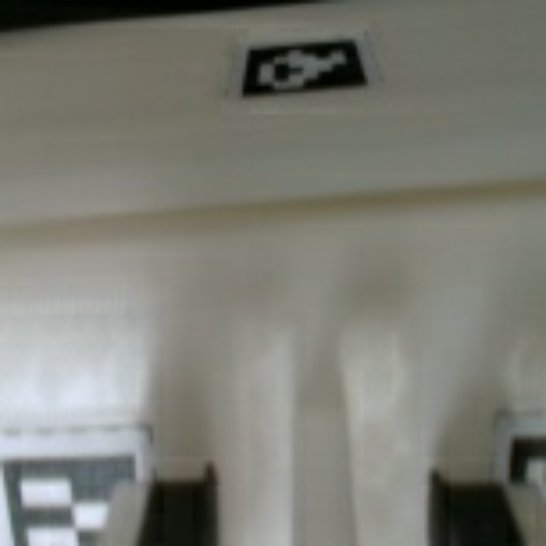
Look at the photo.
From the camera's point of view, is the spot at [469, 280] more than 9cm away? No.
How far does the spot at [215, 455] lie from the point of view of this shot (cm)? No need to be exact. 8cm.
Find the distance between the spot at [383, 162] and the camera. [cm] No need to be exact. 8cm.
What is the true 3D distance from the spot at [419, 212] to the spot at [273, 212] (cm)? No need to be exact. 2cm.
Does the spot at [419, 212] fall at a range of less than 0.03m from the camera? No.
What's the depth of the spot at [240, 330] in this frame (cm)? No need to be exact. 8cm.
